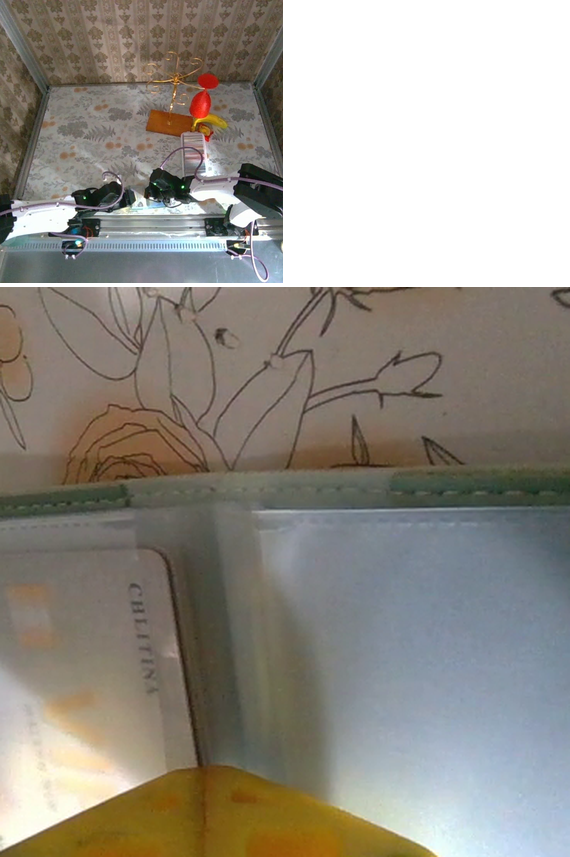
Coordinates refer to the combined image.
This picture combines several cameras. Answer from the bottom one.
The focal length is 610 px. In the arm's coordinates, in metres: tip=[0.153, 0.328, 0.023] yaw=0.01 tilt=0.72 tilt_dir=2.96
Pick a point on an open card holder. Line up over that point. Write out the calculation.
Open card holder: pixel (439, 649)
Where the gripper would land: (246, 766)
Error right in the picture ≈ 0.030 m
Error up in the picture ≈ 0.031 m
Picture right, in the arm's axes = (cos(yaw), sin(yaw)) = (cos(0.01), sin(0.01)) = (1.000, 0.010)
Picture up, in the arm's axes = (-sin(yaw), cos(yaw)) = (-0.010, 1.000)
Move = error right * picture right + error up * picture up = 0.030 * (1.000, 0.010) + 0.031 * (-0.010, 1.000) = (0.030, 0.031) m
New position = tip + move = (0.153, 0.328) + (0.030, 0.031) = (0.183, 0.359) m
Length of the move = sqrt(0.030^2 + 0.031^2) = 0.043 m
Lined up already (within 0.02 m)? 0.043 >= 0.02, so no
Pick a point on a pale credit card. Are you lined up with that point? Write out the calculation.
Pale credit card: pixel (53, 664)
Where the gripper would land: (246, 766)
Error right in the picture ≈ -0.029 m
Error up in the picture ≈ 0.015 m
Picture right, in the arm's axes = (cos(yaw), sin(yaw)) = (cos(0.01), sin(0.01)) = (1.000, 0.010)
Picture up, in the arm's axes = (-sin(yaw), cos(yaw)) = (-0.010, 1.000)
Move = error right * picture right + error up * picture up = -0.029 * (1.000, 0.010) + 0.015 * (-0.010, 1.000) = (-0.029, 0.015) m
New position = tip + move = (0.153, 0.328) + (-0.029, 0.015) = (0.124, 0.343) m
Length of the move = sqrt((-0.029)^2 + 0.015^2) = 0.033 m
Lined up (within 0.02 m)? 0.033 >= 0.02, so no
